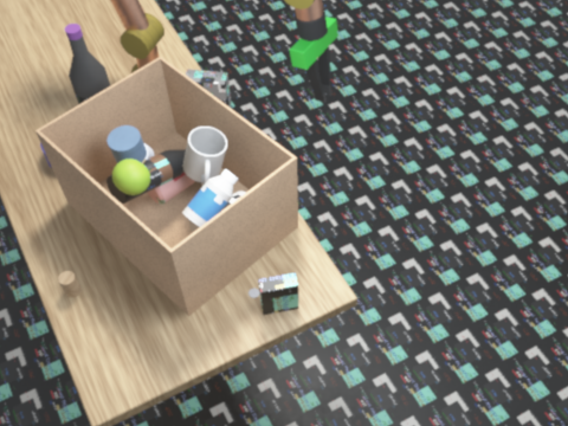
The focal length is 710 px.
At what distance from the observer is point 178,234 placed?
1508 mm

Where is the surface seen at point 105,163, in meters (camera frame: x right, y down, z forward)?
(-0.383, -0.105, 1.580)

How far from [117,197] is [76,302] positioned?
0.221m

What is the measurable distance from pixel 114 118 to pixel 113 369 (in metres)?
0.521

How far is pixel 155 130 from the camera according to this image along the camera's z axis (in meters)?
1.634

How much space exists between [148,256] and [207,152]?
0.908ft

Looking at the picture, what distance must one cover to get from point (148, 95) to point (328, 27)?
40.7 centimetres

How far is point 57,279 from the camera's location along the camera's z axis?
1.453m

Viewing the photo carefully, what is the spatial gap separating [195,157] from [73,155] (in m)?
0.270

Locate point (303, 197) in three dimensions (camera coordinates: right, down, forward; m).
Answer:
(0.076, -0.061, 2.740)

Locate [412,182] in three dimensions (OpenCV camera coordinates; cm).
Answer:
(50.3, -11.9, 276.9)

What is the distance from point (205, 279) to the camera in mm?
1356

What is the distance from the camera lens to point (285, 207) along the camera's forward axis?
56.01 inches

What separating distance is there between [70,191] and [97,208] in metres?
0.113

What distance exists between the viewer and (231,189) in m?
1.312

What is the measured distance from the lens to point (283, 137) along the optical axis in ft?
9.615

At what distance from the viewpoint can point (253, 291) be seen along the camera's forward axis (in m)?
1.419

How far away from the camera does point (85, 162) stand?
153.4 centimetres
